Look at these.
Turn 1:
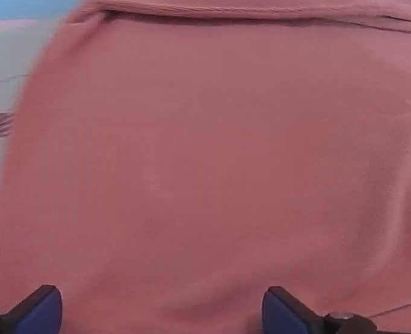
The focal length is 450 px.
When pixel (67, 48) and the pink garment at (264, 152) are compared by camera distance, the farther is pixel (67, 48).
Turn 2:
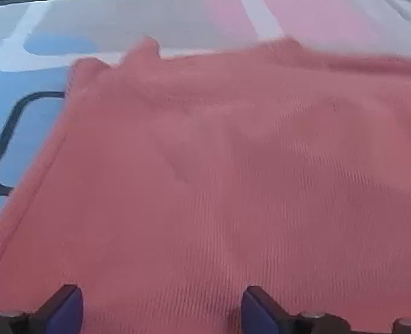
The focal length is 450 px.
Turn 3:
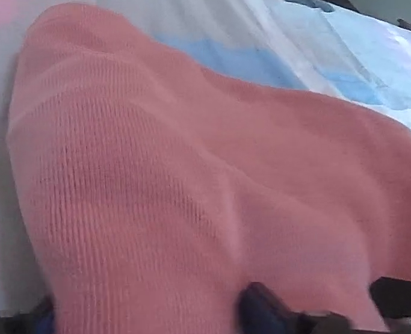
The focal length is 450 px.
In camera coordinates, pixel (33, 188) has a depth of 13.4 centimetres.
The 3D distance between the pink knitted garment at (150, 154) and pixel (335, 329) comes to 8.4 centimetres.
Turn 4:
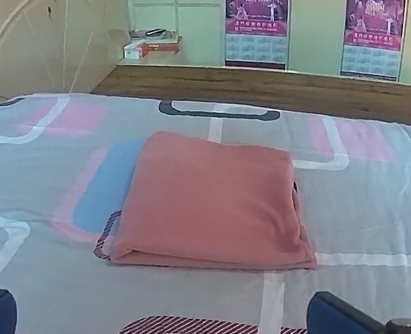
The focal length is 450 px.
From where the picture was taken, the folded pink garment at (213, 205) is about 59.3 centimetres away.
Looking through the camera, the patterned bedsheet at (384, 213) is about 62.9 centimetres away.
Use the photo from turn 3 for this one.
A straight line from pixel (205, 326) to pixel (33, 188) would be 6.9 centimetres long.
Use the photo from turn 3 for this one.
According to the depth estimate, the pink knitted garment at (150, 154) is 15.0 centimetres from the camera.
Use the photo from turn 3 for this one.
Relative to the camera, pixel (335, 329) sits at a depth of 9.4 centimetres.
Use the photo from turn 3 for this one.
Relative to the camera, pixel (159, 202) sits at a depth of 14.1 centimetres.
